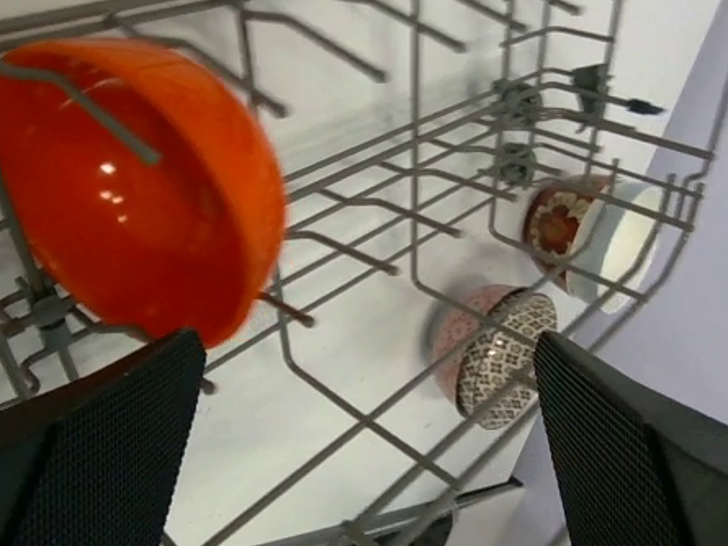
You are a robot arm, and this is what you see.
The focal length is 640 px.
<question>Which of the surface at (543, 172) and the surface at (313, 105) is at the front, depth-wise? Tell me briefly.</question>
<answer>The surface at (313, 105), by the look of it.</answer>
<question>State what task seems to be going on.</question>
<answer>The gripper seems to be loading dishes into a dish rack or taking them out of it.</answer>
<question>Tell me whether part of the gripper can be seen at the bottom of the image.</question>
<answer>Yes, two dark fingers are visible.</answer>
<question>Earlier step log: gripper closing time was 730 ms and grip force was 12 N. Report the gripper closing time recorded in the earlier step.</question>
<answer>The gripper closing time was 730 ms.</answer>
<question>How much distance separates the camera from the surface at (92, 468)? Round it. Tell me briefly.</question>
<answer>10 cm or so.</answer>
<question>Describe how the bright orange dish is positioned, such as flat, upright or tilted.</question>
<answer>It is tilted on its side, propped against the wire prongs of the rack.</answer>
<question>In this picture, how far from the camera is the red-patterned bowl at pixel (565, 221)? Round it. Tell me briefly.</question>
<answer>54 cm or so.</answer>
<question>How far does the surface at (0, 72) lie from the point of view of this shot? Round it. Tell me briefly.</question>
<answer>About 19 cm.</answer>
